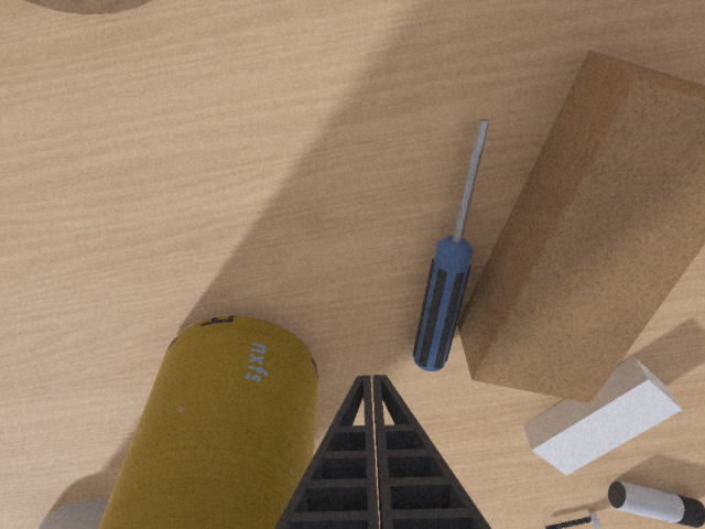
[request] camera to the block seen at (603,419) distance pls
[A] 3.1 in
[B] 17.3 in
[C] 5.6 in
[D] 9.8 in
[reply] D
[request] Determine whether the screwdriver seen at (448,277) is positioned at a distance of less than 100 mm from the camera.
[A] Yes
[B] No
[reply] B
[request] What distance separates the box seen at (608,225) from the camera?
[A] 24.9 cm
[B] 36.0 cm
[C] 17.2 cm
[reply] C
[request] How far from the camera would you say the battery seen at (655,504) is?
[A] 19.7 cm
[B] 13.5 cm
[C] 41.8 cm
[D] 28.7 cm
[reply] D
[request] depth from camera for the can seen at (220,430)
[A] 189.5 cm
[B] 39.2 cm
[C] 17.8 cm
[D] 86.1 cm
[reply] C
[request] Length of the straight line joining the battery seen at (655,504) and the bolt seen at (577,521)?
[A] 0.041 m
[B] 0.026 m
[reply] A
